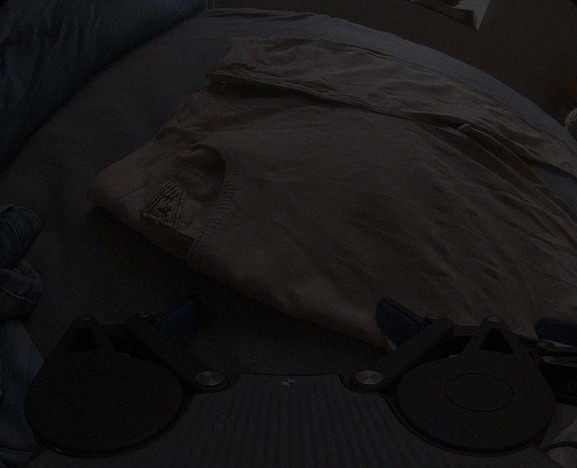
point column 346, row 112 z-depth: 22.5 cm.
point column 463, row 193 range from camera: 18.7 cm.
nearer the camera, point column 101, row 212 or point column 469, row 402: Point column 469, row 402.
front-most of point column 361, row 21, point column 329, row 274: Point column 329, row 274.
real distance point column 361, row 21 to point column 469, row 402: 150.6 cm.
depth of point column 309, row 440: 4.0 cm.
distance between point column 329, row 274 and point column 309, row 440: 10.2 cm.
